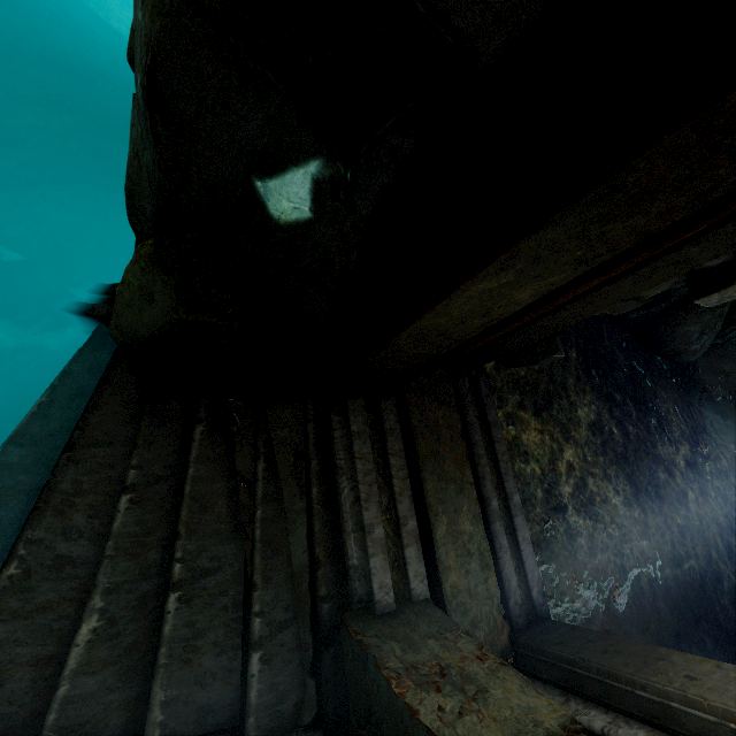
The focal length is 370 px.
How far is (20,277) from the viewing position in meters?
4.30

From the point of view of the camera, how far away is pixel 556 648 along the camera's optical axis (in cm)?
281

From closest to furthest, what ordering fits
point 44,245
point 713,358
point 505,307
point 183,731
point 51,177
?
point 505,307, point 183,731, point 44,245, point 51,177, point 713,358

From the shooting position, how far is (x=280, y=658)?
2809 mm

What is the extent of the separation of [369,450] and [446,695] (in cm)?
158

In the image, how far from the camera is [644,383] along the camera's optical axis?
20.5 ft

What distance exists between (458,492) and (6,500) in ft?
13.0

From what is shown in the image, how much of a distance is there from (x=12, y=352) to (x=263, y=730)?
4.42 m

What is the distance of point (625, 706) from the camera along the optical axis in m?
2.29

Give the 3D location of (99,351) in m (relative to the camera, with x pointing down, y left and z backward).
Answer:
(-0.18, 2.87, -3.93)

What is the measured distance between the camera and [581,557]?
12.8 ft

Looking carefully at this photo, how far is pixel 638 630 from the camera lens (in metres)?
3.93

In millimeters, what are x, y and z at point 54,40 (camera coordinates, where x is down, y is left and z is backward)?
(-4914, 4707, -5527)

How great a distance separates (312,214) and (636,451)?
550cm

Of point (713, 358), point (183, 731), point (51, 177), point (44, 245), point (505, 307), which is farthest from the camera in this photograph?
point (713, 358)

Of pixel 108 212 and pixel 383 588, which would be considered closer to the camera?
pixel 383 588

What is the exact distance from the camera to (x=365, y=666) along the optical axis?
2.29 meters

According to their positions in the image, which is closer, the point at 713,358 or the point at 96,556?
the point at 96,556

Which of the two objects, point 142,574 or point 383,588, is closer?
point 383,588

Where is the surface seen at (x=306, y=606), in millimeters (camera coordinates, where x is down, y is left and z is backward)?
(1935, 499, -2984)

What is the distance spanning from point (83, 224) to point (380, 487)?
514 centimetres

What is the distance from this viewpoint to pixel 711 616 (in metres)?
4.64

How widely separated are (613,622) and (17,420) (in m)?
6.36
